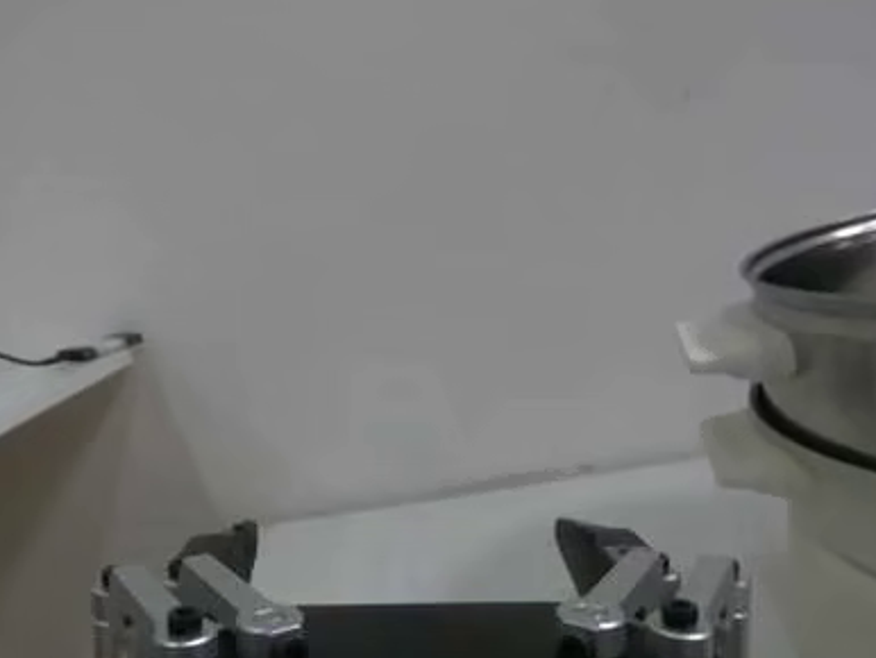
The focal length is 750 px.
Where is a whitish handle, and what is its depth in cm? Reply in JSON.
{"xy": [734, 348], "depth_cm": 35.5}
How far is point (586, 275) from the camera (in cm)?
69.6
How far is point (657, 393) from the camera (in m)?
0.712
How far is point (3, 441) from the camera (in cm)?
83.1
